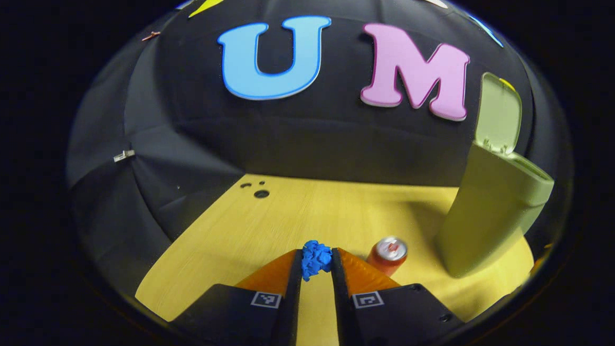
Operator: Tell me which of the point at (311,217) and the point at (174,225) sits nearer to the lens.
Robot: The point at (311,217) is nearer.
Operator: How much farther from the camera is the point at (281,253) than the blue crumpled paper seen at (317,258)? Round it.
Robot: Estimated 21 cm.
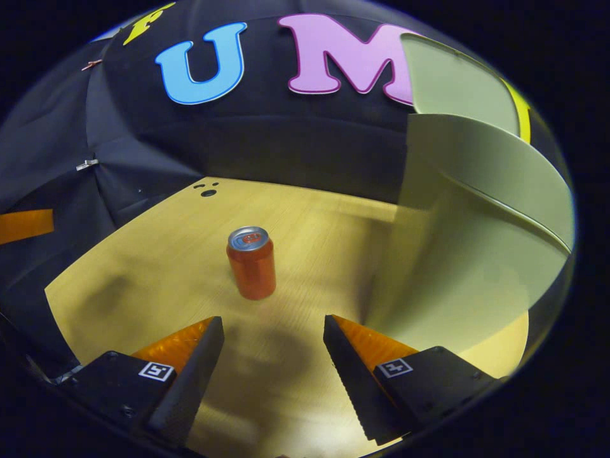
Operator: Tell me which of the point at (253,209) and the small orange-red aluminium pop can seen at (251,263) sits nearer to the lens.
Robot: The small orange-red aluminium pop can seen at (251,263) is nearer.
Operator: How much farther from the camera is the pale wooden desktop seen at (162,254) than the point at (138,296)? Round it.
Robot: Estimated 10 cm.
